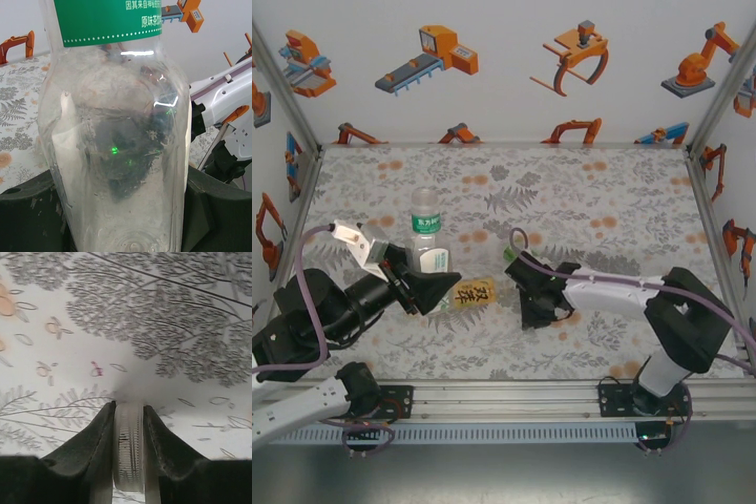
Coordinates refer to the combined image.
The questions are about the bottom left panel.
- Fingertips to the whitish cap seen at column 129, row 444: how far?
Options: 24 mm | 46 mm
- 24 mm
